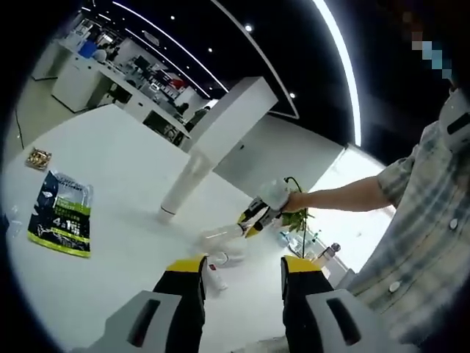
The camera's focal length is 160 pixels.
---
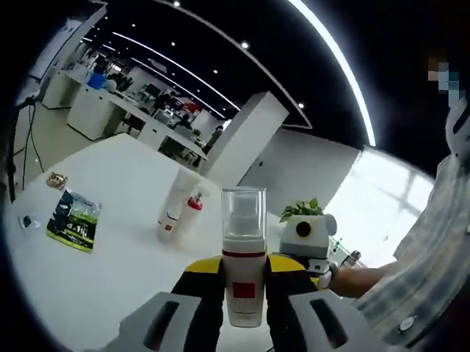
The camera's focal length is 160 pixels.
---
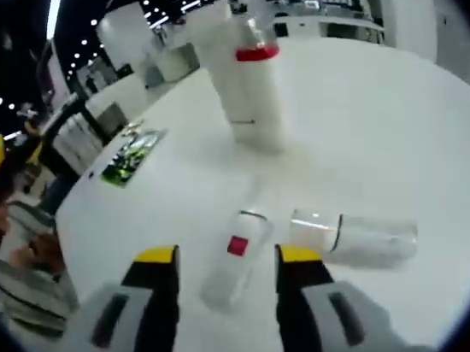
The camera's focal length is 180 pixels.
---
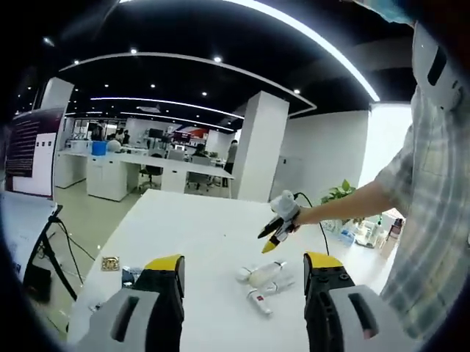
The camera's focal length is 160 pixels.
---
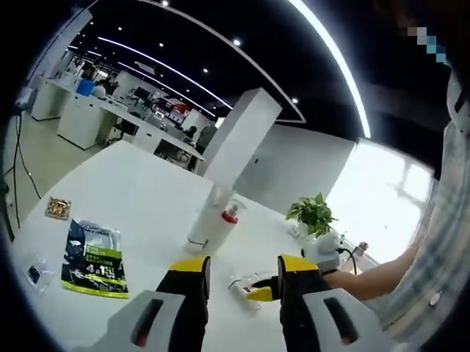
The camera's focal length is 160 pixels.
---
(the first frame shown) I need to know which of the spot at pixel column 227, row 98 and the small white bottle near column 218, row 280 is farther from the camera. Of the spot at pixel column 227, row 98 and the small white bottle near column 218, row 280, the camera is farther from the spot at pixel column 227, row 98.
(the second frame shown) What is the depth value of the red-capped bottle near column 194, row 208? The z-distance from the camera to the red-capped bottle near column 194, row 208 is 0.4 m.
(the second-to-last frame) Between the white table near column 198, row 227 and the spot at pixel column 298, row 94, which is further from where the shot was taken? Comparing the white table near column 198, row 227 and the spot at pixel column 298, row 94, the more distant object is the spot at pixel column 298, row 94.
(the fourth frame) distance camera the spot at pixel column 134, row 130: In camera coordinates, the spot at pixel column 134, row 130 has a depth of 4.6 m.
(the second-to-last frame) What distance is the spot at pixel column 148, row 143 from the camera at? The distance between the lens and the spot at pixel column 148, row 143 is 4.7 m.
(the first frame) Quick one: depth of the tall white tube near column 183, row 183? The distance from the camera to the tall white tube near column 183, row 183 comes out to 0.3 m.
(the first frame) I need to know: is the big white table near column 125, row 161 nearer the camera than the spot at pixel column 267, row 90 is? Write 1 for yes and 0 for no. 1
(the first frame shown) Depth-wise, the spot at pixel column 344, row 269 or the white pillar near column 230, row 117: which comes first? Of the spot at pixel column 344, row 269 and the white pillar near column 230, row 117, the lower depth value goes to the spot at pixel column 344, row 269.
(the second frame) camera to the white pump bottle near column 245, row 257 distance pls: The white pump bottle near column 245, row 257 lies at roughly 0.1 m from the camera.
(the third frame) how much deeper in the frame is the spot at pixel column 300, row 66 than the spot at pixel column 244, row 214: The camera's distance to the spot at pixel column 300, row 66 is greater than its distance to the spot at pixel column 244, row 214 by 0.2 m.
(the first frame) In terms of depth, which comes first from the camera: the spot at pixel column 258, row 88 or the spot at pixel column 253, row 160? Checking the spot at pixel column 258, row 88 against the spot at pixel column 253, row 160, the one with less depth is the spot at pixel column 258, row 88.
